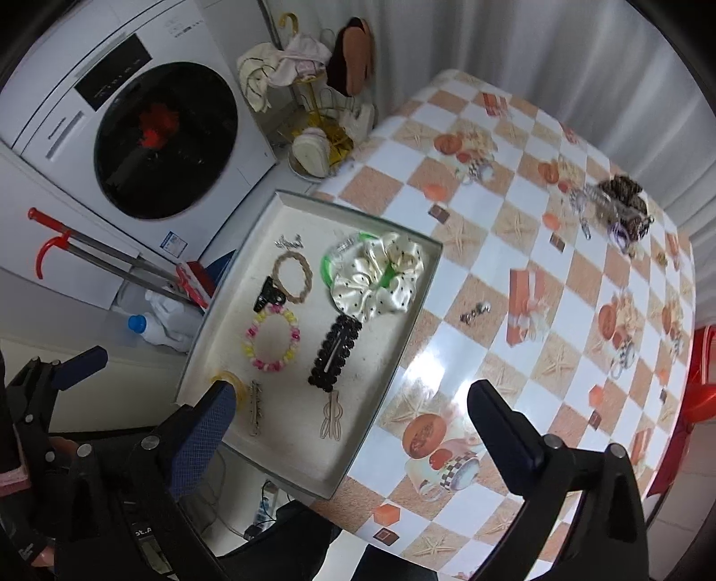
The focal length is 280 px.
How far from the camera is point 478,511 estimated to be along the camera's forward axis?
0.225 m

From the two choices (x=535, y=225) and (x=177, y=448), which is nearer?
(x=177, y=448)

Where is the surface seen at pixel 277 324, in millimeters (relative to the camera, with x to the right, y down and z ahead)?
(-81, 22, 298)

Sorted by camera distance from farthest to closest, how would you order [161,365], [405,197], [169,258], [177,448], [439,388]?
[169,258] > [161,365] > [405,197] > [439,388] > [177,448]

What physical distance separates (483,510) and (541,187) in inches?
17.50

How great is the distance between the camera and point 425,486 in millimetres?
244

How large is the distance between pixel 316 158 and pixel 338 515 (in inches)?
38.23

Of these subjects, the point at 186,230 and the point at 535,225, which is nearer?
the point at 535,225

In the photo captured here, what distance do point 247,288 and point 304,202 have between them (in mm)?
124

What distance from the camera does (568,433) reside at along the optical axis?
0.760ft

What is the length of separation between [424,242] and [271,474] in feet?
0.941

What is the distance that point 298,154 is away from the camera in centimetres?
83.7

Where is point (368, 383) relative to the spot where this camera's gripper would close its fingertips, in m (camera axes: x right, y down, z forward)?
(0.017, 0.045, 0.147)

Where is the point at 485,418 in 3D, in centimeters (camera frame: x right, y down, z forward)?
(5.1, 4.4, 9.0)

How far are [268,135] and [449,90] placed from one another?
3.406 ft

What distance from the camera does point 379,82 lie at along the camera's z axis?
695 mm

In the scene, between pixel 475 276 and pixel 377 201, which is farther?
pixel 377 201

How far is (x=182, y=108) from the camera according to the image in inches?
20.02

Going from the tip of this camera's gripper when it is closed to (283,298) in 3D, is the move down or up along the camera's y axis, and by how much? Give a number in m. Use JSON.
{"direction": "up", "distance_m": 0.043}

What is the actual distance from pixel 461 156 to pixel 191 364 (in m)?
0.451

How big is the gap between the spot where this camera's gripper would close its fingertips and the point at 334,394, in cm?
15.8

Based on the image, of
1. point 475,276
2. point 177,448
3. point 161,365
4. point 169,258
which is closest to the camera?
point 177,448

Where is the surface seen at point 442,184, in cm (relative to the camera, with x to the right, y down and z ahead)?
(12.2, -16.0, 32.7)

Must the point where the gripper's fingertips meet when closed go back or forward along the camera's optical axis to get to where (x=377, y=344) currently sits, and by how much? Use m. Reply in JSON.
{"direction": "forward", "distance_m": 0.155}

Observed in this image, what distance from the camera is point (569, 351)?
257 mm

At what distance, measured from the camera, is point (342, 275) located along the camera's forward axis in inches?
10.66

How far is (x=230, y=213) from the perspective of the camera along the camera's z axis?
0.980 m
